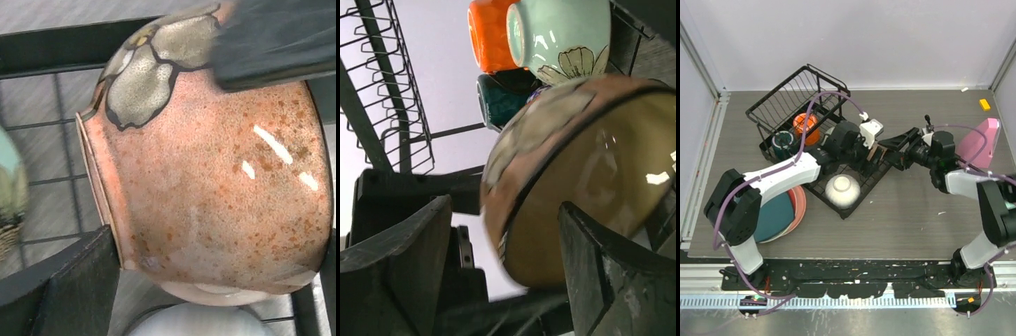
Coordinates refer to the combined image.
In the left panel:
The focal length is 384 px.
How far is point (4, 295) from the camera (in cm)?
7.9
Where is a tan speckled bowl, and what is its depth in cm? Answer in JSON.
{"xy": [213, 169], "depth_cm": 10.9}
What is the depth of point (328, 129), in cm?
27.2
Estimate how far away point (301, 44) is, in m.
0.08
